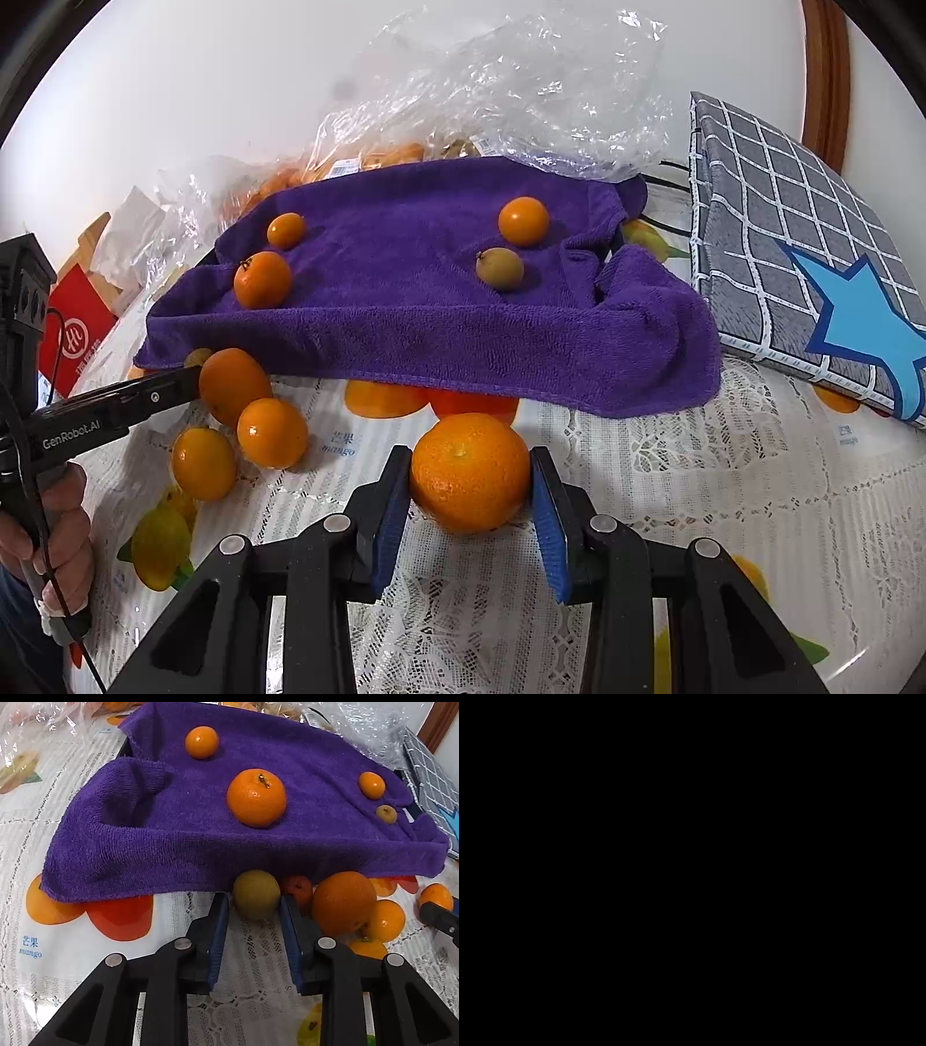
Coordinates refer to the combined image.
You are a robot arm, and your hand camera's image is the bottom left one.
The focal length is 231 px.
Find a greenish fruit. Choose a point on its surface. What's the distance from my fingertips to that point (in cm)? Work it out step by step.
Where the fingertips would meet: at (253, 901), depth: about 13.1 cm
Greenish fruit: at (257, 892), depth: about 11.3 cm
Ahead = object depth - fingertip depth = 11.3 - 13.1 = -1.8 cm
Right of the fingertips: about 0.2 cm
Down from the fingertips: about -0.9 cm
Total distance = sqrt(ahead^2 + right^2 + down^2) = sqrt((-1.8)^2 + 0.2^2 + (-0.9)^2) = 2.0 cm
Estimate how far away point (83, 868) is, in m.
0.094
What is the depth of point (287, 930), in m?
0.094
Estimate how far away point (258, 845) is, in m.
0.118
